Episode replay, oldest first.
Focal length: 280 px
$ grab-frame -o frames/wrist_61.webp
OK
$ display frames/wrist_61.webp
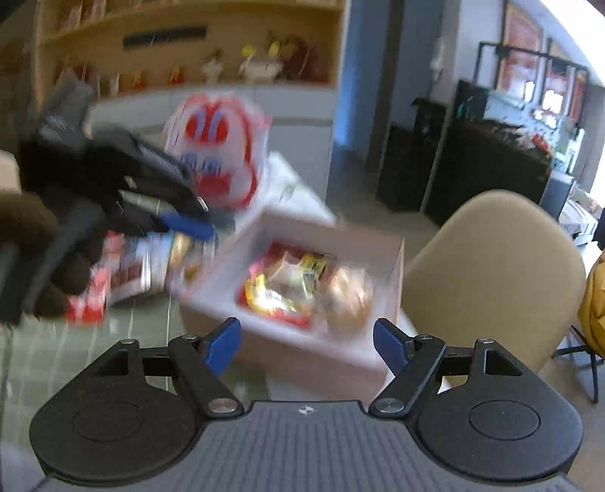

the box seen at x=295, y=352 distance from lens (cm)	22.2
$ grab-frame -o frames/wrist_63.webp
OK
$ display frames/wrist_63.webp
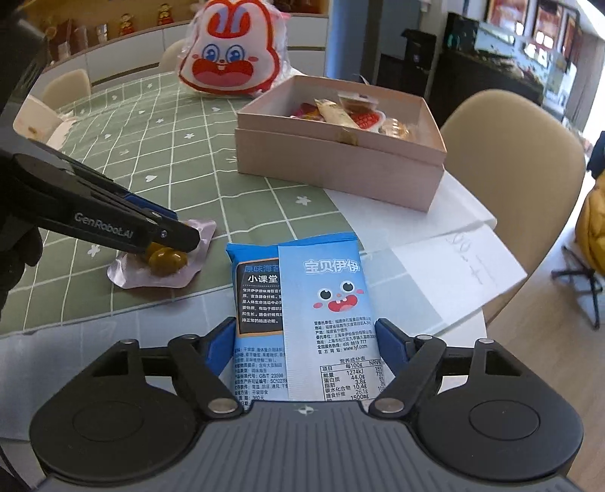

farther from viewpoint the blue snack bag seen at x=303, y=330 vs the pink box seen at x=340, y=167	pink box
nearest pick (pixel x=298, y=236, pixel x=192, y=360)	pixel x=192, y=360
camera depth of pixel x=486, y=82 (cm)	134.1
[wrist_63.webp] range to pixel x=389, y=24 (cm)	204.4
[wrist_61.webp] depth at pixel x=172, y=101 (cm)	107.5
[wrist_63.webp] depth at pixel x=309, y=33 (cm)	111.5
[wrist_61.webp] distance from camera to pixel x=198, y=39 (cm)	110.0
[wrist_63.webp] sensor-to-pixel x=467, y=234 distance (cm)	24.1
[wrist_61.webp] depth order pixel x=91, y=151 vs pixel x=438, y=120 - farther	pixel x=438, y=120
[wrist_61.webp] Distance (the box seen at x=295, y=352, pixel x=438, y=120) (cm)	221.5
